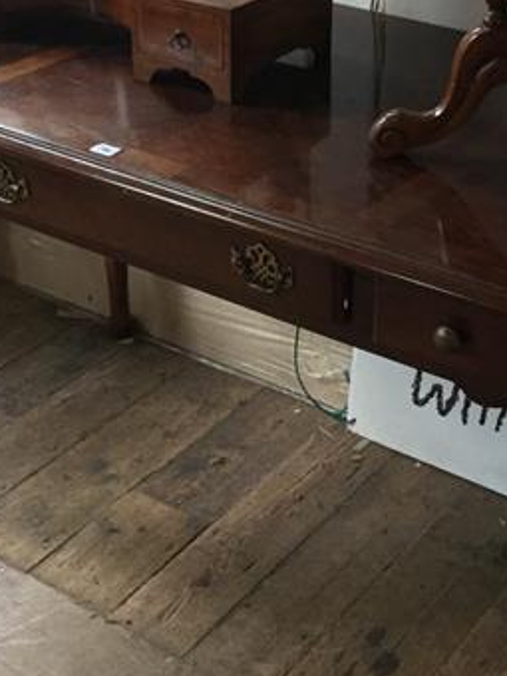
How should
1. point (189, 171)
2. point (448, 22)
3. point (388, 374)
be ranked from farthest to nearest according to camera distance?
point (388, 374) > point (448, 22) > point (189, 171)

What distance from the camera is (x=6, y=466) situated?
2159 millimetres

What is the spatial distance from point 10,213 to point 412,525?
32.6 inches

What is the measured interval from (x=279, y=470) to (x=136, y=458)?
0.24 metres

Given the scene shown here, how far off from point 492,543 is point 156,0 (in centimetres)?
98

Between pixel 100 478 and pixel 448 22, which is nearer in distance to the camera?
pixel 448 22

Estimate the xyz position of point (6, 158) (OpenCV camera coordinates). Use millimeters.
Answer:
(-293, -214, 1519)

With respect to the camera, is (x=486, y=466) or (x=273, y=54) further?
(x=486, y=466)

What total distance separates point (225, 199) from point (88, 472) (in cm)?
94

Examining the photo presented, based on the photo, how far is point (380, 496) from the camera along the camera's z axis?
2.07 metres

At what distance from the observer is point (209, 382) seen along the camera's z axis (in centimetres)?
235

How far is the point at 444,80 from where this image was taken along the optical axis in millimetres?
1581

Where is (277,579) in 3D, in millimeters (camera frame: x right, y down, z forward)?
(36, 356, 1922)

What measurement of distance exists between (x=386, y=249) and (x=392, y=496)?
0.93m

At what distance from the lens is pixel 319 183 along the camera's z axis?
133cm

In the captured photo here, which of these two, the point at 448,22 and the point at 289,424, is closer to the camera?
the point at 448,22

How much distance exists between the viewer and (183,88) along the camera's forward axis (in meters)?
1.56

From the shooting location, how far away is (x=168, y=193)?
4.38ft

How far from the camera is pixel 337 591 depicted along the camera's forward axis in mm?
1896

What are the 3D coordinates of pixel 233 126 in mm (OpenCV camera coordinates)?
(-23, -244, 1460)

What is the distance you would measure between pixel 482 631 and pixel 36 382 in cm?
96

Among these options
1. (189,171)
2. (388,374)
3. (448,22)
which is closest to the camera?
(189,171)

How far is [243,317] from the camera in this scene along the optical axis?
7.53 feet
